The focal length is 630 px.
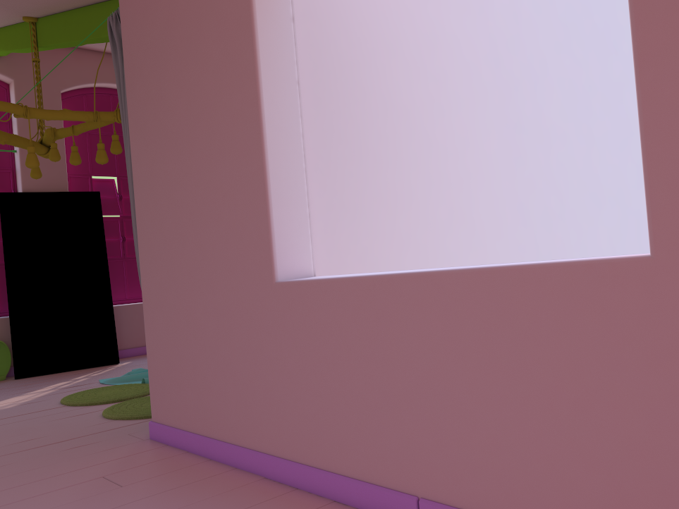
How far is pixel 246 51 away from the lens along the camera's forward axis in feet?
9.65

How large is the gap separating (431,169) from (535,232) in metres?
1.20

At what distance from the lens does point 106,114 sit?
5.31 m

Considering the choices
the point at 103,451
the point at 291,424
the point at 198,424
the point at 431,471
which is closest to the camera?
the point at 431,471

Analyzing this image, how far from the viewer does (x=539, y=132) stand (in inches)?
184

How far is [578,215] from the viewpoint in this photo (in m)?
4.98

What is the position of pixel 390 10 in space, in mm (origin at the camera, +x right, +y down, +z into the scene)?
(295, -1419, 3638)

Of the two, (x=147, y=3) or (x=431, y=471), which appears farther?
(x=147, y=3)

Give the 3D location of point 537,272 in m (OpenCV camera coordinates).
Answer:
(0.59, 0.05, 1.87)

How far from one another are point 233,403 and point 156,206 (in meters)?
1.28

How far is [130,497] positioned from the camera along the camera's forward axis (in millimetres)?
2856

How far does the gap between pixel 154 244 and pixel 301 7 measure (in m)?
1.61

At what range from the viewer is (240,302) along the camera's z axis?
309 cm

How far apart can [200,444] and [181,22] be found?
229cm

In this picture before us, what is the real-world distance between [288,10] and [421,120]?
3.62 feet

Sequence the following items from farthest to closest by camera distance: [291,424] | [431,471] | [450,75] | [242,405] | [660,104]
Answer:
[450,75]
[242,405]
[291,424]
[431,471]
[660,104]

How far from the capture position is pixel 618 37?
5.72 meters

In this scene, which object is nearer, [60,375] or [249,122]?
[249,122]

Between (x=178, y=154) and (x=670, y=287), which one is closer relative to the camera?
(x=670, y=287)

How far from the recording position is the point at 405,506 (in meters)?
2.30

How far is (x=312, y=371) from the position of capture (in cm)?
269

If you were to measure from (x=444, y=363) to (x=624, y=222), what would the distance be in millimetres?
4073

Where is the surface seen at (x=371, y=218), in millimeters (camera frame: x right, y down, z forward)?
(178, -198, 3418)
